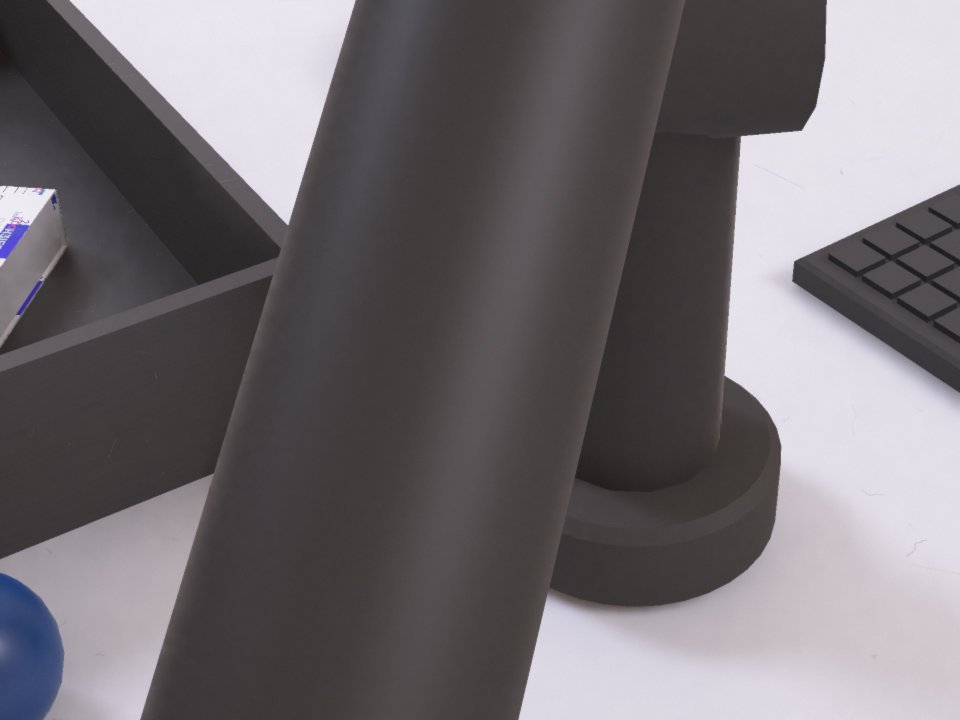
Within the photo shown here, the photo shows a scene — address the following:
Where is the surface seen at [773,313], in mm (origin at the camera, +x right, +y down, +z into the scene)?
(118, -19, 675)

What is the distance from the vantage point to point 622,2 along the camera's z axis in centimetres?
28.5

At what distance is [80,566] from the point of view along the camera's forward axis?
0.57 m

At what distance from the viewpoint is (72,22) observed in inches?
28.99

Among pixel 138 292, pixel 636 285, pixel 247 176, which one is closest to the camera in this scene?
pixel 636 285

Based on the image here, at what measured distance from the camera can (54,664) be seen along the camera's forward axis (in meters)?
0.50

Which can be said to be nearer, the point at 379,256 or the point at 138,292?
the point at 379,256

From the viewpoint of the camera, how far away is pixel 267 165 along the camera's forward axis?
2.559 ft

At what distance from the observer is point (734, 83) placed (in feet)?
1.46

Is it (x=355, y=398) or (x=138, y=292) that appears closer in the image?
(x=355, y=398)

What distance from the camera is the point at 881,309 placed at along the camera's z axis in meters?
0.65

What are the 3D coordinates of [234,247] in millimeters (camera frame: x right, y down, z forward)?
(-93, -43, 637)

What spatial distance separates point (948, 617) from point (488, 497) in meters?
0.33

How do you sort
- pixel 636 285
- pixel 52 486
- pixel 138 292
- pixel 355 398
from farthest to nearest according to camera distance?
1. pixel 138 292
2. pixel 52 486
3. pixel 636 285
4. pixel 355 398

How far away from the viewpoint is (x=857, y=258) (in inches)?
26.54

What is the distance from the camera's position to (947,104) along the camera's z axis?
0.80 metres

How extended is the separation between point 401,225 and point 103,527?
355 mm

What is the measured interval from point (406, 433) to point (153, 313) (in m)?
0.32

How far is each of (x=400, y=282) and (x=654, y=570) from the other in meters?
0.29

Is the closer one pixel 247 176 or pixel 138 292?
pixel 138 292

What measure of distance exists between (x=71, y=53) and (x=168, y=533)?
0.27m

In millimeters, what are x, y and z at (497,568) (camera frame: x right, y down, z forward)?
(3, 32, 257)

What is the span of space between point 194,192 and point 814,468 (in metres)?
0.26
